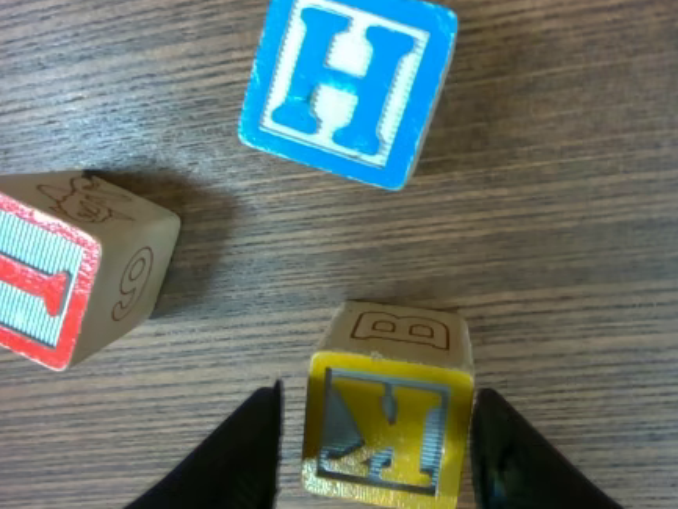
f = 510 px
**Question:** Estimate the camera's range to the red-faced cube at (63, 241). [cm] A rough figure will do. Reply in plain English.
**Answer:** The red-faced cube at (63, 241) is at a depth of 10cm.

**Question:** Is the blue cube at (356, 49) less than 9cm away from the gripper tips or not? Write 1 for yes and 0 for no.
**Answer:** 1

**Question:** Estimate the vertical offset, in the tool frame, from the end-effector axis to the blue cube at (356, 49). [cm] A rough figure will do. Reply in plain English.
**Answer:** In the gripper's own frame, the vertical correction needed to align with the blue cube at (356, 49) is 6cm up.

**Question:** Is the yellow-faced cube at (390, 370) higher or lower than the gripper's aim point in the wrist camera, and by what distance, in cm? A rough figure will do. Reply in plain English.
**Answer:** For the arm to point straight at the yellow-faced cube at (390, 370), its up/down shift in the gripper's own frame is 1cm up.

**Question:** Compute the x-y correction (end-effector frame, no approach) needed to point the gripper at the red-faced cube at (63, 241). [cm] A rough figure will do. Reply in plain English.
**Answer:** To center the red-faced cube at (63, 241) on the tool axis, the gripper moves 6cm to the left and 3cm up.

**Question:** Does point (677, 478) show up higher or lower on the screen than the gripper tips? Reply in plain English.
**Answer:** In the picture, point (677, 478) appears lower than the gripper tips.

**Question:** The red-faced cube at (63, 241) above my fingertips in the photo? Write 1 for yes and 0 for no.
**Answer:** 1.

